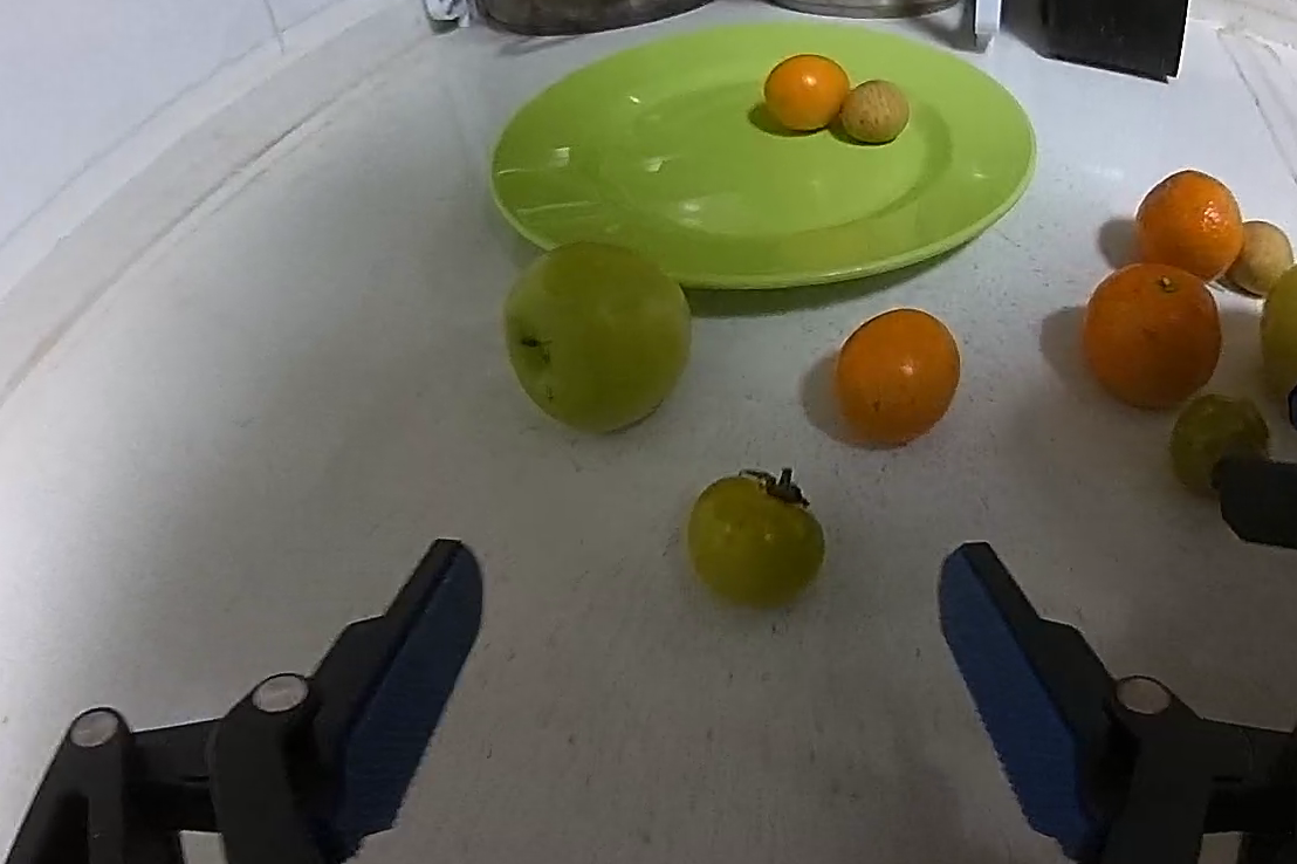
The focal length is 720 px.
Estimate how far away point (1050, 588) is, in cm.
14.9
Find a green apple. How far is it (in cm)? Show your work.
Position in the image: (596, 323)
Edges: (515, 285), (673, 383)
Size in the image = sqrt((673 - 515)^2 + (383 - 285)^2) = 186 px
True size: about 4.7 cm
Depth = focal length * true size / size in the image = 720 * 4.7 / 186 = 18.2 cm
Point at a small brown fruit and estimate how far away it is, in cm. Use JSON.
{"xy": [876, 112], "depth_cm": 27.3}
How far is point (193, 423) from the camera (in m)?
0.217
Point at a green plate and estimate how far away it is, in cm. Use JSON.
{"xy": [654, 149], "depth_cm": 30.0}
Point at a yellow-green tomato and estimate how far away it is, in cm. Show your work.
Position in the image: (752, 535)
Edges: (733, 475), (776, 605)
Size in the image = sqrt((776 - 733)^2 + (605 - 475)^2) = 137 px
True size: about 3.0 cm
Depth = focal length * true size / size in the image = 720 * 3.0 / 137 = 15.8 cm
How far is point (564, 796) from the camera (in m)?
0.128
